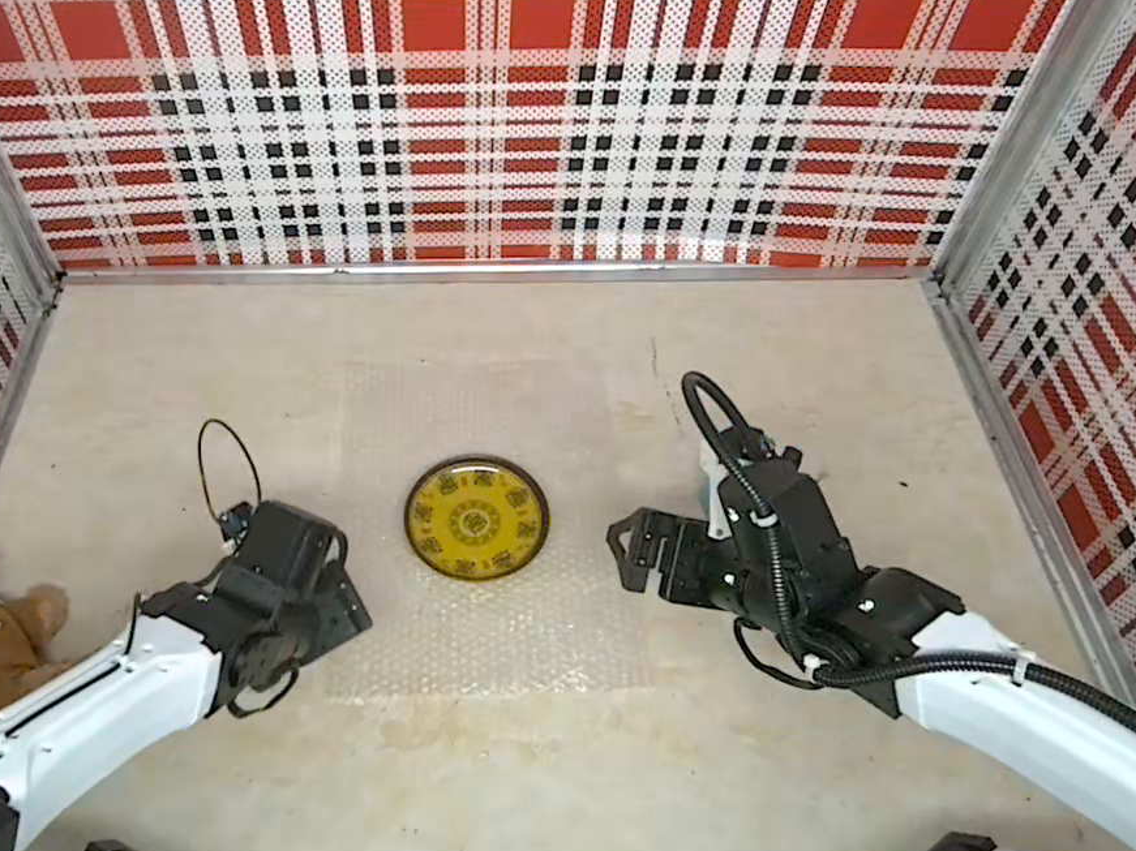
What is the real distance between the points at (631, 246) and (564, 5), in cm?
37.3
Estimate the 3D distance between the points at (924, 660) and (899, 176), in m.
0.785
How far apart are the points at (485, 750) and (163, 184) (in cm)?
76.3
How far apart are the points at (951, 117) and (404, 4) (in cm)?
64.3
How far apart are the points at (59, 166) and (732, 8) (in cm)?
79.6
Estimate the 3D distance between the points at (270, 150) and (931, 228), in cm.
84.6
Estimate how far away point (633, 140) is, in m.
1.152
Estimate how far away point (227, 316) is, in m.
1.220
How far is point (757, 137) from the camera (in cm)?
114.6
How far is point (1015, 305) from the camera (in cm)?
115.1
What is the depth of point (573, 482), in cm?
105.0
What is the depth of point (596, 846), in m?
0.817
